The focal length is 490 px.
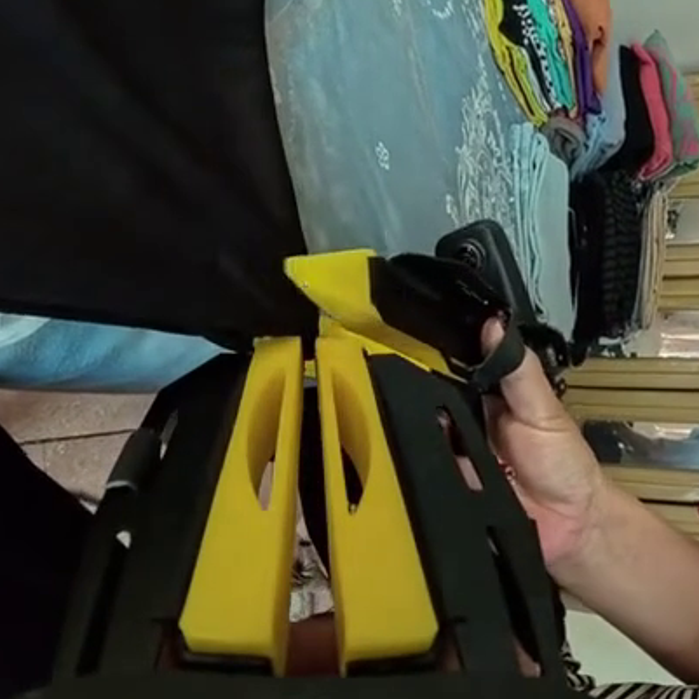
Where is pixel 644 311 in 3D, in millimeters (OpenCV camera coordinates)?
(913, -121, 1371)

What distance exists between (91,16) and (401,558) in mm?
299

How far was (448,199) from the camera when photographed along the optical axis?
0.714m

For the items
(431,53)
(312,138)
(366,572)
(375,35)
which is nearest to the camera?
(366,572)

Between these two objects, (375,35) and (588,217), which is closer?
(375,35)

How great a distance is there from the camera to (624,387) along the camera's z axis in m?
1.992

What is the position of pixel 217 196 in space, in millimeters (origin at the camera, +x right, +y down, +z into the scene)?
(-85, -100, 302)

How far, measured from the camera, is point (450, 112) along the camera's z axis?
742 millimetres

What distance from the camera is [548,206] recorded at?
45.86 inches

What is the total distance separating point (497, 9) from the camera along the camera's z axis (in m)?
1.033

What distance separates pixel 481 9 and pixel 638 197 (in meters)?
0.793

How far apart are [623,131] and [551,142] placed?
11.16 inches

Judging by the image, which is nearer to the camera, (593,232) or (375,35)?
(375,35)

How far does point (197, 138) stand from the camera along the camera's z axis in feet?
0.951

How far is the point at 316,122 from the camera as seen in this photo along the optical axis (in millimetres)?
435

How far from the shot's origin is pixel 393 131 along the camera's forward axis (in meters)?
0.569

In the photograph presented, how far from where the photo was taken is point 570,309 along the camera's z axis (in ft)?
4.516

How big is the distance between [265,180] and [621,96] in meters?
1.650

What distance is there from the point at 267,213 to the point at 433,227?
363mm

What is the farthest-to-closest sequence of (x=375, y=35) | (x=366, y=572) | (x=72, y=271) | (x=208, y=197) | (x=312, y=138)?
(x=375, y=35), (x=312, y=138), (x=208, y=197), (x=72, y=271), (x=366, y=572)

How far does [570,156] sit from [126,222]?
1629mm

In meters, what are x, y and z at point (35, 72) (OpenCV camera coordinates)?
(-0.151, -0.138, 0.188)

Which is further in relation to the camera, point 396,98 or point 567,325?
point 567,325
